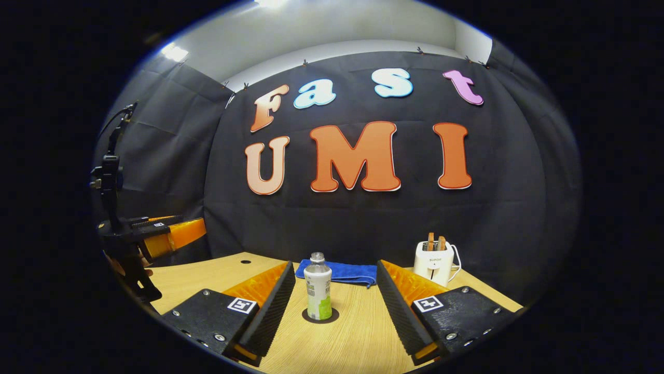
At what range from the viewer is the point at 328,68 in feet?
2.247

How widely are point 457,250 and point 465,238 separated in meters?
0.062

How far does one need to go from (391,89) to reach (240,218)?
100.5cm

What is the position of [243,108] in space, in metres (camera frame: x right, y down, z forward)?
(-0.582, -0.609, 0.830)

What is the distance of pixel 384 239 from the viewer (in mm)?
565

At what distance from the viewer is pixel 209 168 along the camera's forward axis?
2.750 ft

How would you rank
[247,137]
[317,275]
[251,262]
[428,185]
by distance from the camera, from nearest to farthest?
[317,275] → [428,185] → [251,262] → [247,137]

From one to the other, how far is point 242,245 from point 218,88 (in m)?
1.327

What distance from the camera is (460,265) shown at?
1.425 ft

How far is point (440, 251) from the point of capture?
1.201 feet

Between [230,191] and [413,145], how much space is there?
2.939 feet

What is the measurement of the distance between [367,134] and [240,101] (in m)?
0.935

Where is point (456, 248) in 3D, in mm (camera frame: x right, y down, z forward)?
(464, 243, 465)

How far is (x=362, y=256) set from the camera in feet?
1.927

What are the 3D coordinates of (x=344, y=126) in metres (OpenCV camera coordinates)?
(0.045, -0.294, 0.617)

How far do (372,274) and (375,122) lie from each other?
0.630 metres

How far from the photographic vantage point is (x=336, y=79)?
2.160 ft

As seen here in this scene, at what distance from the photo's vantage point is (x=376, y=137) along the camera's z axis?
1.881 ft

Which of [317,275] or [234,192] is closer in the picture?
[317,275]

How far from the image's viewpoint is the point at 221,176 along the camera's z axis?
2.632ft

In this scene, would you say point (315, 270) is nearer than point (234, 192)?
Yes

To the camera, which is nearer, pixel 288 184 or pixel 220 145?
pixel 288 184

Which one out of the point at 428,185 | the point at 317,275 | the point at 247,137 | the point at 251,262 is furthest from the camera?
the point at 247,137
